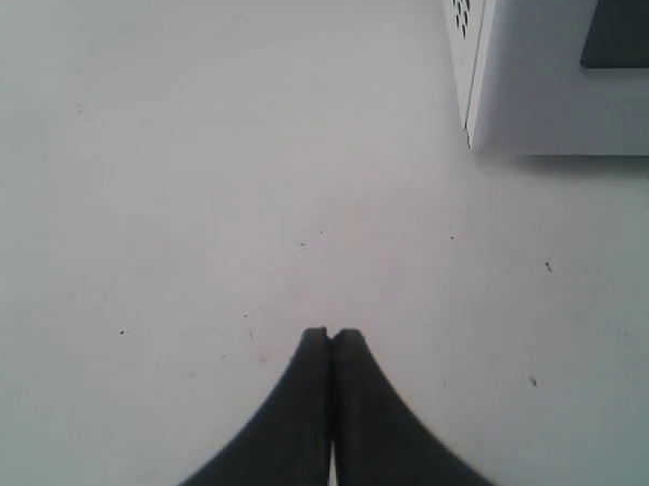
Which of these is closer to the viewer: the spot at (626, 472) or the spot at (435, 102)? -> spot at (626, 472)
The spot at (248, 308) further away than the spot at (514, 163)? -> Nope.
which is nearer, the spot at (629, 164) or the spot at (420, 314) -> spot at (420, 314)
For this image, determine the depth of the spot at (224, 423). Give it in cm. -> 25.4
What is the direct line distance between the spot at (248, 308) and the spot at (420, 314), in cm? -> 9.4
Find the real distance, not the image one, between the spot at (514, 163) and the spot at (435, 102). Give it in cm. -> 9.1
